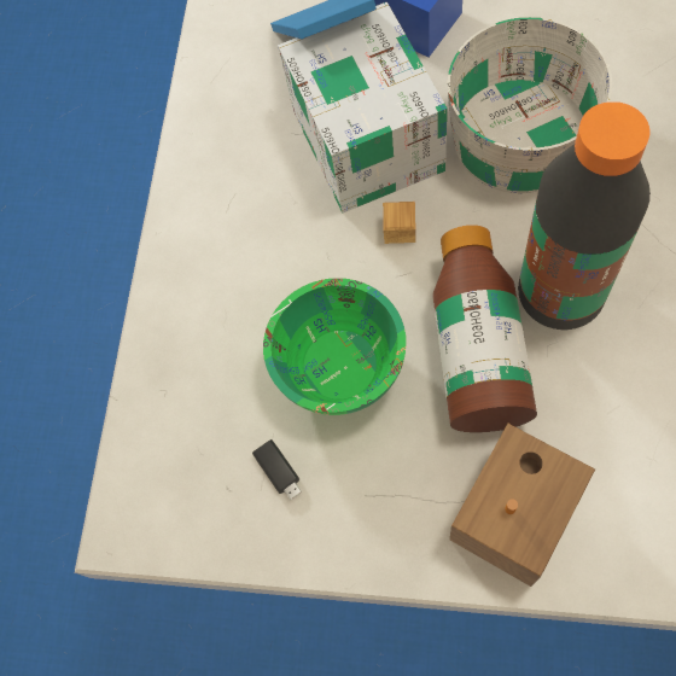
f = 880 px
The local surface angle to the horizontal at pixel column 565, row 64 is 84 deg.
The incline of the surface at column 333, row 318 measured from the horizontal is 59 deg.
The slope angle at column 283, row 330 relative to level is 76 deg.
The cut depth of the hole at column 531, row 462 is 15 millimetres.
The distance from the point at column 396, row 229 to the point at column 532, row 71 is 150 millimetres.
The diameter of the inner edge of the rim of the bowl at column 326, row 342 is 72 millimetres.
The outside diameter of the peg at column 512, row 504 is 5 millimetres.
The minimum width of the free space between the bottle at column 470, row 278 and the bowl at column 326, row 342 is 21 millimetres.
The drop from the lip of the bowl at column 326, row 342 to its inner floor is 35 millimetres.
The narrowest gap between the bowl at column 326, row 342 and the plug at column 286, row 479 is 29 millimetres.
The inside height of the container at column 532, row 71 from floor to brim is 52 millimetres.
